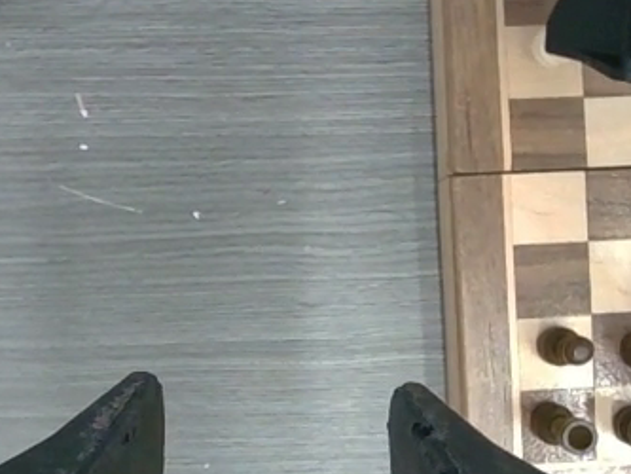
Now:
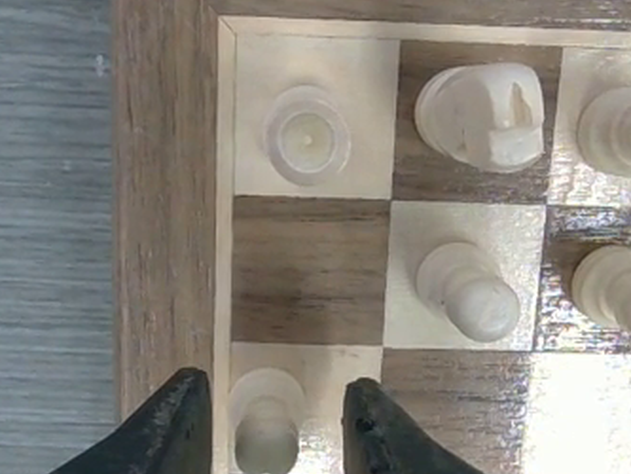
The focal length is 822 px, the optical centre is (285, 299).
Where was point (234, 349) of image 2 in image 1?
[506, 31]
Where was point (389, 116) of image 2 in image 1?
out of view
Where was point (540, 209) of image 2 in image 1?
out of view
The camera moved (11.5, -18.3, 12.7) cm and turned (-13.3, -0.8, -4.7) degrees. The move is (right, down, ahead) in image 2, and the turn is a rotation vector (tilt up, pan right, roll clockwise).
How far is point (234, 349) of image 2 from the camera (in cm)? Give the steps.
Match in image 1: (506, 31)
Lens distortion: small
Without the rotation = (506, 31) rotated by (13.3, 0.8, 4.7) degrees = (576, -181)
Shift in y = -181 - 349 = -530 px
Pixels from centre = -181 - 299 = -480 px
Depth = (focal length · move down - pixels from centre · move ahead) / shift = (822 · (-18.3) - (-480) · 12.7) / (-530) = (-15042.6 - (-6096)) / (-530) = -8946.6 / (-530) = 16.9 cm
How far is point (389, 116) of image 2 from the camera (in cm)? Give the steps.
Match in image 1: out of view, so can't triangulate
Depth ≈ 15.6 cm
